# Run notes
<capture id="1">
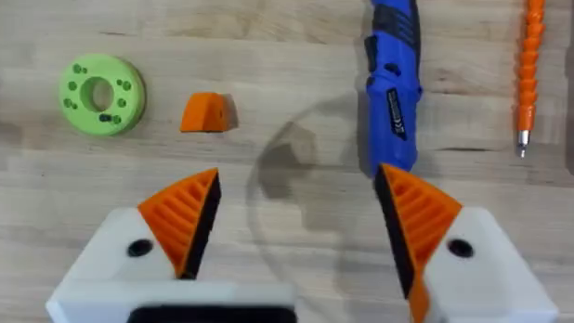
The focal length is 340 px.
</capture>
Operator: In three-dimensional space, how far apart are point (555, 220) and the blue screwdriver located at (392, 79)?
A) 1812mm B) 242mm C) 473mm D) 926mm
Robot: B
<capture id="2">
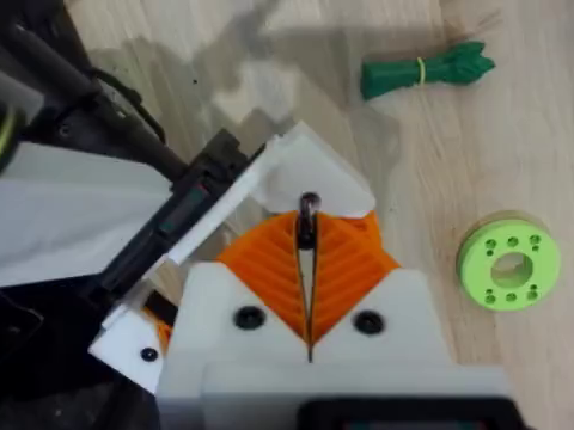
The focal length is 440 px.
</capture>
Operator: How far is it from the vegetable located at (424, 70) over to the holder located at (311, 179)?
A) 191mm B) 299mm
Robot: A
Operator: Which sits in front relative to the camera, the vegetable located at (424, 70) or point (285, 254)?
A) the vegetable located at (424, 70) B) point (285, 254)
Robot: B
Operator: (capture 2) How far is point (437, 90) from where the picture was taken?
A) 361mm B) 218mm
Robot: A
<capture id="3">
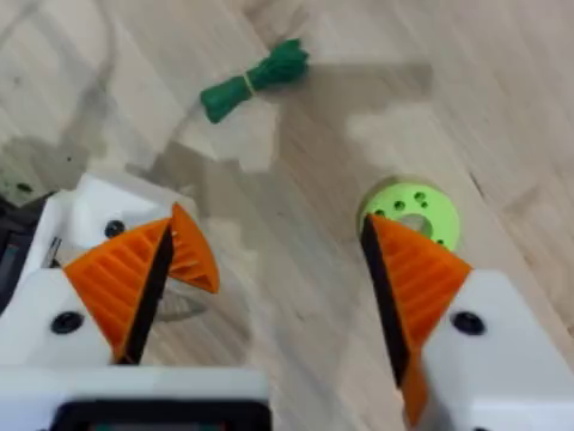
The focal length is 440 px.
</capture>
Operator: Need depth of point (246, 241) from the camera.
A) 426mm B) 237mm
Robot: A
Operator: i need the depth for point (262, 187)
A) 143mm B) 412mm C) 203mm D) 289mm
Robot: B
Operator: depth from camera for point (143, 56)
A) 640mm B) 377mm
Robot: B
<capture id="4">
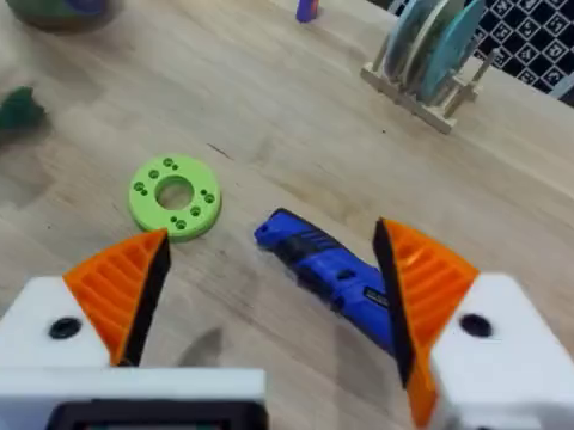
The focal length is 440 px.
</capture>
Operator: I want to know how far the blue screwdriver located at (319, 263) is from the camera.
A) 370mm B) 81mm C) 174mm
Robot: A
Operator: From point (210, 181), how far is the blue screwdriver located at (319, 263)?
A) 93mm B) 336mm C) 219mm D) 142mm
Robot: D
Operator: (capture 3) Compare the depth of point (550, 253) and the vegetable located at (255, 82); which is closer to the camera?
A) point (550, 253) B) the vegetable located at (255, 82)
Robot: B
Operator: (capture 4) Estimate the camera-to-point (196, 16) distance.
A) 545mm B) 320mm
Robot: A
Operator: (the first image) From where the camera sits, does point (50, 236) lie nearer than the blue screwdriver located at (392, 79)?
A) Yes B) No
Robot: B
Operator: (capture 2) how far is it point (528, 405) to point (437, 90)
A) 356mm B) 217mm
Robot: A
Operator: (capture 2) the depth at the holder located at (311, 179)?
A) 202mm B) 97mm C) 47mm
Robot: A
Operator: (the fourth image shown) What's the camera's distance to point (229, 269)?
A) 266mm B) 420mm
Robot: B
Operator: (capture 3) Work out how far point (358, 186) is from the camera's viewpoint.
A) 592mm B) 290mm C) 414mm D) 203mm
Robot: C
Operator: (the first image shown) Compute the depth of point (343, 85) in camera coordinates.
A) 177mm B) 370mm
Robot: B
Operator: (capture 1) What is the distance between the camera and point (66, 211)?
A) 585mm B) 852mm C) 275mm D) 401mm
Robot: D
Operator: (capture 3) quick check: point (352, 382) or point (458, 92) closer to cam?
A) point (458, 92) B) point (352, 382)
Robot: A
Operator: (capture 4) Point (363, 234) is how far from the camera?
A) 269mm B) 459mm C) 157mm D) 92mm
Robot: B
